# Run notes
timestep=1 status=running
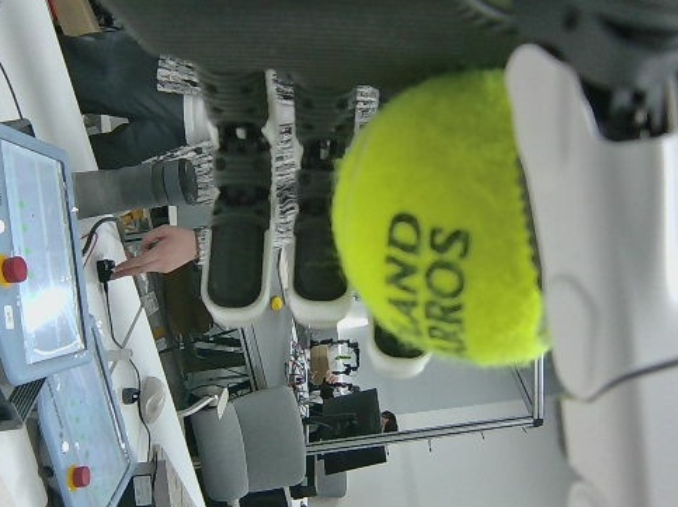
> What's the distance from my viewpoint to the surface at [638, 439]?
7.8 cm
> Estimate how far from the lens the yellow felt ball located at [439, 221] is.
10.4 cm
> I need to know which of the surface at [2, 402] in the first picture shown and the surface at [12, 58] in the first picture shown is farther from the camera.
The surface at [12, 58] in the first picture shown
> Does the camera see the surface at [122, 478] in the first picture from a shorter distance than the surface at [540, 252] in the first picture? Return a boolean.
False
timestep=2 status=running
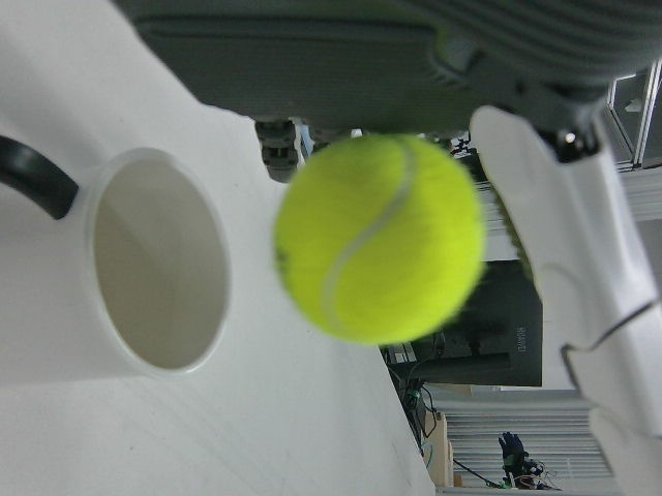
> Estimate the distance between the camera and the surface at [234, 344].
41.5 cm
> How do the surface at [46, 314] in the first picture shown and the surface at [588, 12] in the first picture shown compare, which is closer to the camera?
The surface at [588, 12] in the first picture shown
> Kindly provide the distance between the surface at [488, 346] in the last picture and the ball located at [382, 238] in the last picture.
115.8 cm
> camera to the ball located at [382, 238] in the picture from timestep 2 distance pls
10.7 cm
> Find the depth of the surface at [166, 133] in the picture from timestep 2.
35.2 cm
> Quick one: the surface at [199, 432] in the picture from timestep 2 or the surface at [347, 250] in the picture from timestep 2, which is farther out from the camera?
The surface at [199, 432] in the picture from timestep 2
